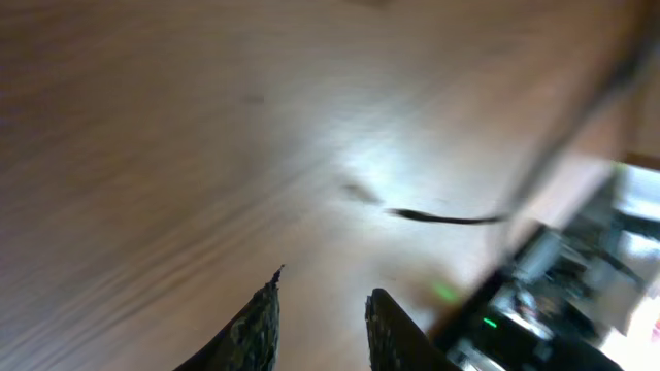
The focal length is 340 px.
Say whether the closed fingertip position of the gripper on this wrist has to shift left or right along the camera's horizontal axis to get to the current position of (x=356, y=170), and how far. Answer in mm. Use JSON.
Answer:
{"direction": "right", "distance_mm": 22}

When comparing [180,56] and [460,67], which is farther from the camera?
[460,67]

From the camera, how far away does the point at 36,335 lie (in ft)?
0.607

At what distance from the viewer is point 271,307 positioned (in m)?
0.080

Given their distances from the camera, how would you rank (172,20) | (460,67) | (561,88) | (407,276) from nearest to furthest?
(172,20)
(460,67)
(407,276)
(561,88)

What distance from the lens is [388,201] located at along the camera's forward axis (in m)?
0.313

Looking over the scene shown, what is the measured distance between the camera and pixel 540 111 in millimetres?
426

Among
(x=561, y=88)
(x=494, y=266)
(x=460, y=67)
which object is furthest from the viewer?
(x=494, y=266)

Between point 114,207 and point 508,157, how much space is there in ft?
1.360

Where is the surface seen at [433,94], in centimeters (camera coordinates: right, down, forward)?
(9.4, -8.4, 30.4)

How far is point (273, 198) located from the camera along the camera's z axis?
9.60 inches

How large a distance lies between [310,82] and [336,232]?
12.6 centimetres

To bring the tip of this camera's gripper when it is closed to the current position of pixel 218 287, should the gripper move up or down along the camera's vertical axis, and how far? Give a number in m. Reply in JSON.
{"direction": "down", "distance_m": 0.039}

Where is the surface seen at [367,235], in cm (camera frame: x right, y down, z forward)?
(3.4, 4.6, 31.2)

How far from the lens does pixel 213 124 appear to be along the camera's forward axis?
0.204 metres

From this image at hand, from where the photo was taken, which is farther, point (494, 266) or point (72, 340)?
point (494, 266)

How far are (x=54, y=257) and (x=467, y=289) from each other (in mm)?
456

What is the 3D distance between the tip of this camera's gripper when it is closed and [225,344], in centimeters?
3.8

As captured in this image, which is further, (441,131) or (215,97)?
(441,131)

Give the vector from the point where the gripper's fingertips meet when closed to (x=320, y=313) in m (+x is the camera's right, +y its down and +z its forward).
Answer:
(-0.009, 0.084, 0.214)

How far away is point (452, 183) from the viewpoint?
36.3 cm

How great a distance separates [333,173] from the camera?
0.878 feet

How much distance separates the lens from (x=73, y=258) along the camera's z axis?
0.183 metres

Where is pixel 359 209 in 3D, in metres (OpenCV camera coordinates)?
(0.025, 0.021, 0.296)

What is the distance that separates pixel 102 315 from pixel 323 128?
187 millimetres

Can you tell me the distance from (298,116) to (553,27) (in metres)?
0.344

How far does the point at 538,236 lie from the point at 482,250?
15.1 centimetres
